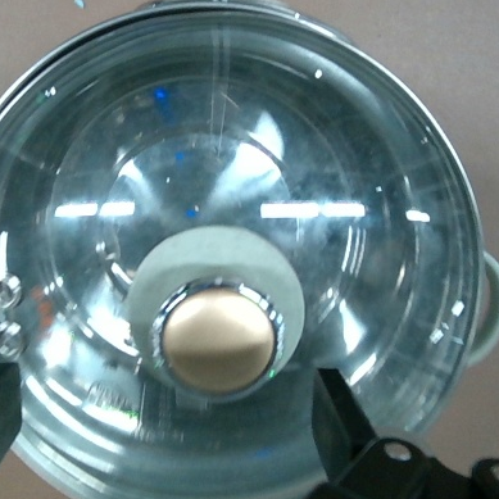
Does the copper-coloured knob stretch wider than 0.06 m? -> No.
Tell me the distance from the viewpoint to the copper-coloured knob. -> 0.172 m.
